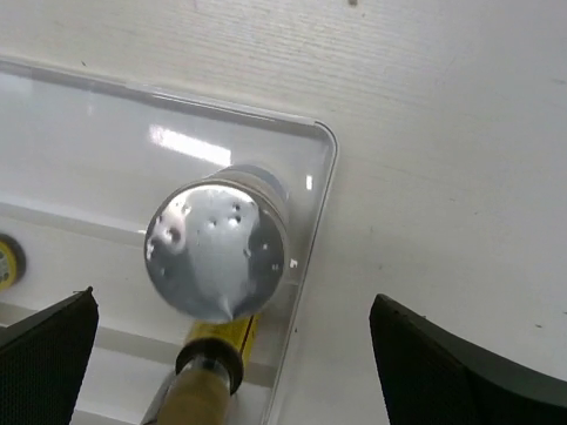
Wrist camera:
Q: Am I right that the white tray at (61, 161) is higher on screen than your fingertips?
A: Yes.
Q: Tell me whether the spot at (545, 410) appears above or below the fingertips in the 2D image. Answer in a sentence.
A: In the 2D image, the spot at (545, 410) is below the fingertips.
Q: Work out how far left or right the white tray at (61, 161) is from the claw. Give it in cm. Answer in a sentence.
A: The left/right displacement of the white tray at (61, 161) relative to the tool tip is 13.1 centimeters left.
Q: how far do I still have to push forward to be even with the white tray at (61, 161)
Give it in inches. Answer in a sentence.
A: Along the gripper's pointing direction, the white tray at (61, 161) lies ahead of the fingertips by 6.9 inches.
